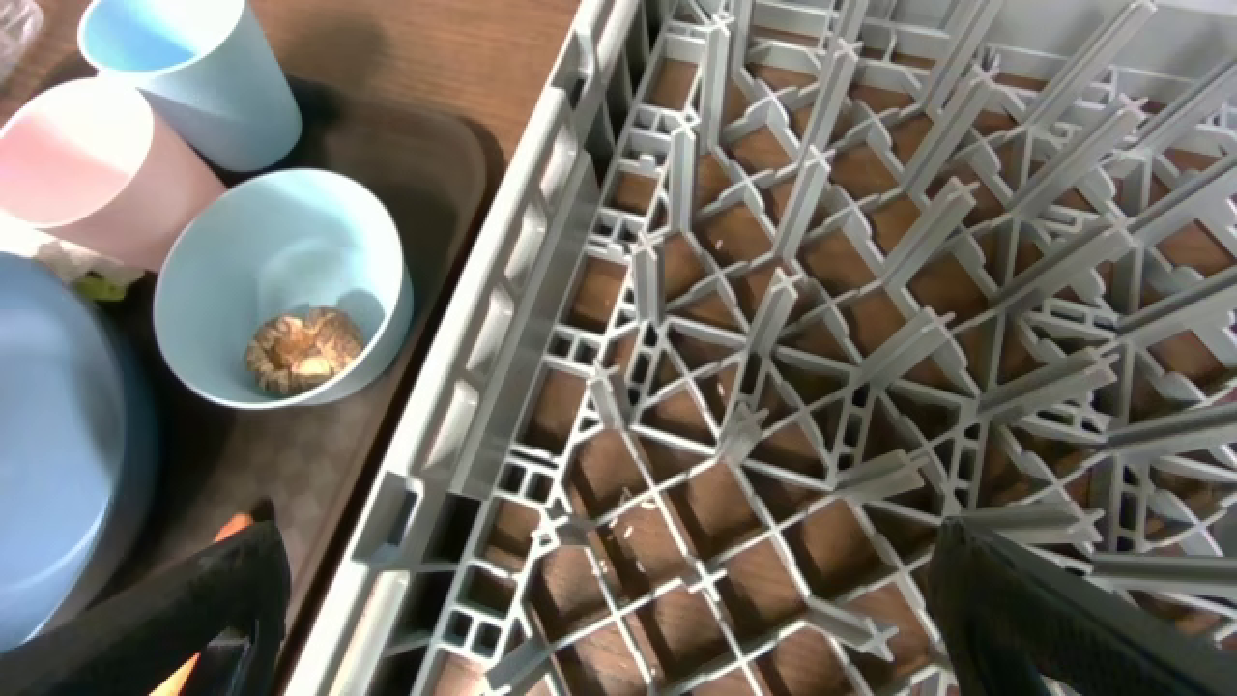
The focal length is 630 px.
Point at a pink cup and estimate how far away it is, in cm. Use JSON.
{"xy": [109, 184], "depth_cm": 28.6}
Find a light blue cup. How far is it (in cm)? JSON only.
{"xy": [290, 248], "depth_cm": 34.1}
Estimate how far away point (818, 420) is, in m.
0.285
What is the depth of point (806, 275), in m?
0.310
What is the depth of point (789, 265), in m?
0.307
